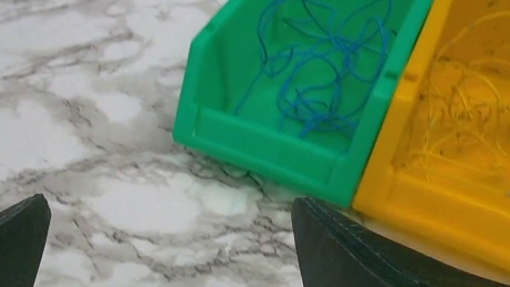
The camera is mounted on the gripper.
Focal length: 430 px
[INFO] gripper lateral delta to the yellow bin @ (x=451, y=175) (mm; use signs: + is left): -175
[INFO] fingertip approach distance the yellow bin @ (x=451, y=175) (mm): 87
